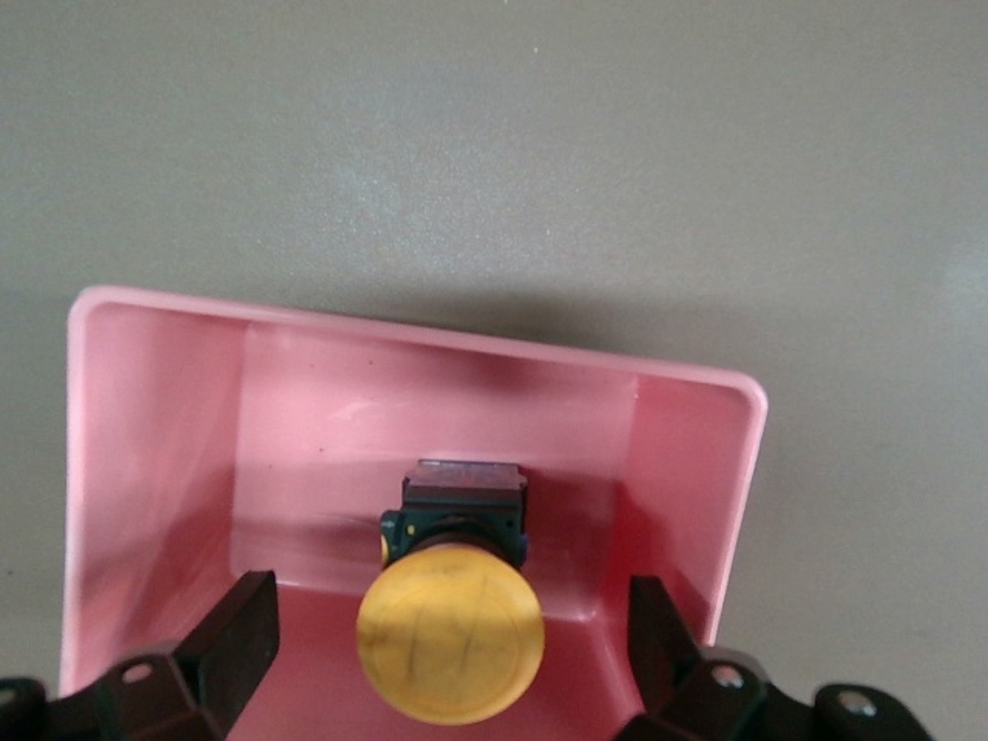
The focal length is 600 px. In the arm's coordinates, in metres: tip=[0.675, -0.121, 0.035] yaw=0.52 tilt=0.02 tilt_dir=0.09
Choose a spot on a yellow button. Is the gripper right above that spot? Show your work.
Yellow button: at (451, 629)
Where the gripper would land: (458, 590)
Offset right in the image ≈ 0.000 m
Offset up in the image ≈ 0.015 m (as if seen from straight overhead; perspective puts the point's pixel below the landing spot)
Image right, in the arm's axes = (cos(yaw), sin(yaw)) = (cos(0.52), sin(0.52)) = (0.868, 0.497)
Image up, in the arm's axes = (-sin(yaw), cos(yaw)) = (-0.497, 0.868)
Move = offset right · image right + offset up · image up = 0.000 · (0.868, 0.497) + 0.015 · (-0.497, 0.868) = (-0.007, 0.013) m
Goal = tip + move = (0.675, -0.121) + (-0.007, 0.013) = (0.668, -0.108) m
Distance to move = √((-0.007)² + 0.013²) = 0.015 m
Lined up (within 0.02 m)? 0.015 < 0.02, so yes
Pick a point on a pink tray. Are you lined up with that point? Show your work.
Pink tray: at (244, 436)
Where the gripper would land: (458, 590)
Offset right in the image ≈ -0.070 m
Offset up in the image ≈ 0.037 m
Image right, in the arm's axes = (cos(yaw), sin(yaw)) = (cos(0.52), sin(0.52)) = (0.868, 0.497)
Image up, in the arm's axes = (-sin(yaw), cos(yaw)) = (-0.497, 0.868)
Move = offset right · image right + offset up · image up = -0.070 · (0.868, 0.497) + 0.037 · (-0.497, 0.868) = (-0.079, -0.003) m
Goal = tip + move = (0.675, -0.121) + (-0.079, -0.003) = (0.596, -0.124) m
Distance to move = √((-0.079)² + (-0.003)²) = 0.079 m
Lined up (within 0.02 m)? 0.079 ≥ 0.02, so no
